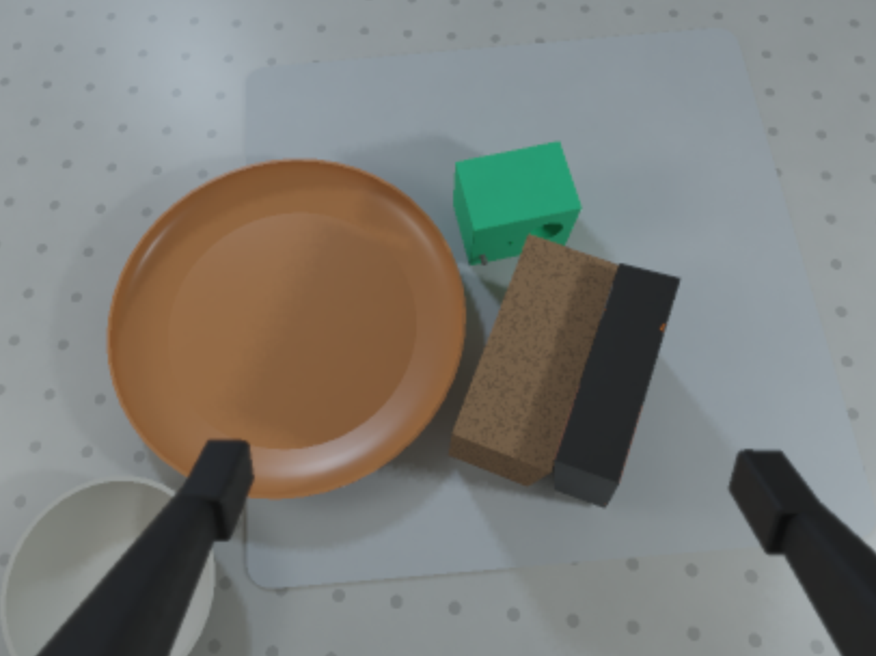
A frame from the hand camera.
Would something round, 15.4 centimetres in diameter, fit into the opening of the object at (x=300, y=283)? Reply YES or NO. YES
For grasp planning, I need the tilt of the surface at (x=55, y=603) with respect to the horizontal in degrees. 35 degrees
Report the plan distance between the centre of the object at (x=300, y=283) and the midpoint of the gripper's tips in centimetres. 16.2 centimetres
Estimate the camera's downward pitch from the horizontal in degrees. 72 degrees
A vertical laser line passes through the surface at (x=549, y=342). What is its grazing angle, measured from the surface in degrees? 90 degrees
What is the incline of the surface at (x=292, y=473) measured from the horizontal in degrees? 24 degrees
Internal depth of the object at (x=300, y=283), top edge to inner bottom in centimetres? 2.0 centimetres
